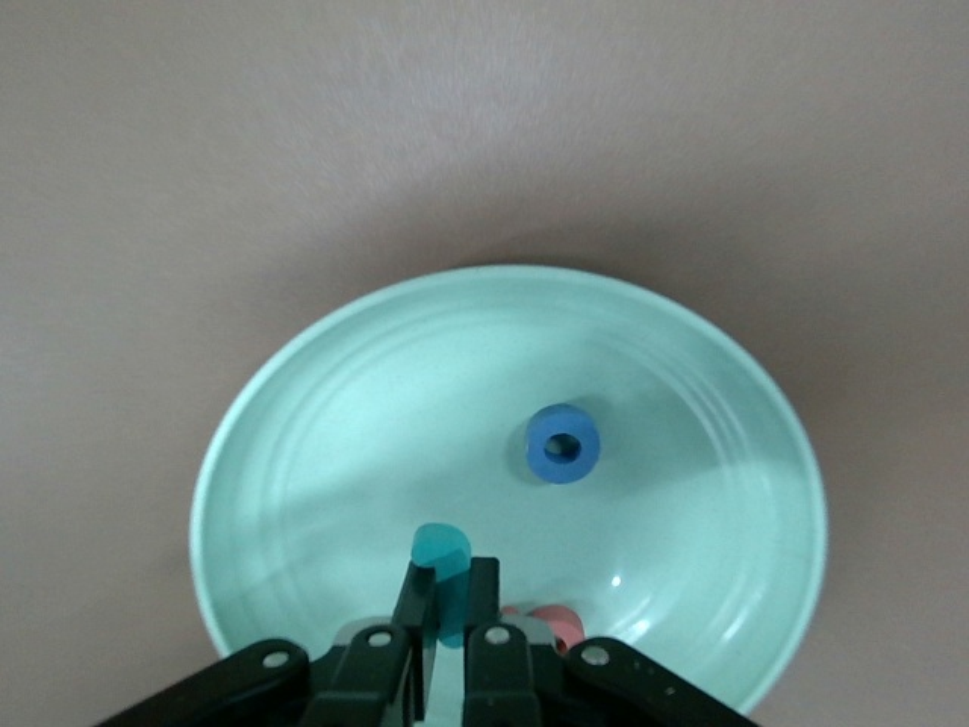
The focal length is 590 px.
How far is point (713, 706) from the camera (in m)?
0.095
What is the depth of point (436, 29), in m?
0.159
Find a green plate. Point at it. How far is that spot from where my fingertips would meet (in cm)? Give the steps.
Where the fingertips would meet: pixel (452, 592), depth ≈ 16.4 cm
Green plate: pixel (379, 430), depth ≈ 18.5 cm
Forward = object depth - fingertip depth = 18.5 - 16.4 = 2.1 cm
Right of the fingertips ≈ -2.4 cm
Down from the fingertips ≈ -4.3 cm
Distance = √(forward² + right² + down²) = √(2.1² + (-2.4)² + (-4.3)²) = 5.4 cm
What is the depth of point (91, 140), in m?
0.167
